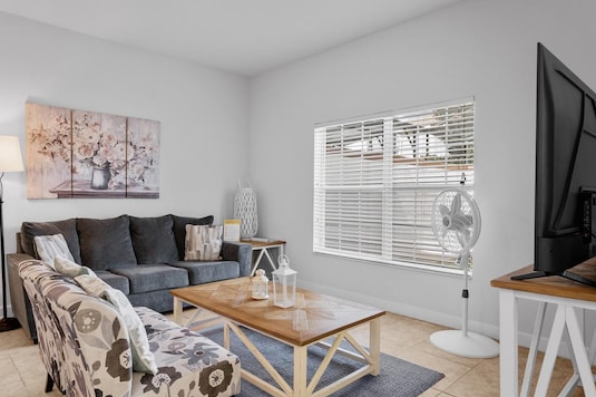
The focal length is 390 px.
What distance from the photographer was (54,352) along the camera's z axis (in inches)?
71.9

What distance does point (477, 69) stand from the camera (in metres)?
3.29

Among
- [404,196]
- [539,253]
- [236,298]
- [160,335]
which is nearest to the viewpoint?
[539,253]

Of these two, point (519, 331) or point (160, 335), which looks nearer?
point (160, 335)

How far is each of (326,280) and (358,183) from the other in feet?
3.81

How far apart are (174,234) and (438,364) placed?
9.77ft

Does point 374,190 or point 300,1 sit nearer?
point 300,1

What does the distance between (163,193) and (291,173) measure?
1.56 metres

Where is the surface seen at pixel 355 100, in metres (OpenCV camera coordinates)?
(0.61, -1.04, 4.20)

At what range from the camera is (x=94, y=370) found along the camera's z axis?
55.5 inches

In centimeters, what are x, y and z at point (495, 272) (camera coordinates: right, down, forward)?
(157, 59, 317)

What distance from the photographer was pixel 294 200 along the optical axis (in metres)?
4.86

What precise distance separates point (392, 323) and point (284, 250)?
72.4 inches

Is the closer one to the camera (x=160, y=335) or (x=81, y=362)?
(x=81, y=362)

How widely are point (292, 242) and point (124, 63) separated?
2.82 m

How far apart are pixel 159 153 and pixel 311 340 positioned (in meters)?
3.34

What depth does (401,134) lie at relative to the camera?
3845 millimetres

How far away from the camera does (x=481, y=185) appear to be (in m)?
3.25

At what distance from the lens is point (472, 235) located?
2.93m

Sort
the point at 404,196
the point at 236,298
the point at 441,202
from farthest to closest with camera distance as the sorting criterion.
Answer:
1. the point at 404,196
2. the point at 441,202
3. the point at 236,298

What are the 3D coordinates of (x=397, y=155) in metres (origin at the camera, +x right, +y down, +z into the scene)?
(0.97, -0.42, 3.89)

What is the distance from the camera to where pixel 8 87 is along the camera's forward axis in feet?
11.7

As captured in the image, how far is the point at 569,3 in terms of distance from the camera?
2845 millimetres
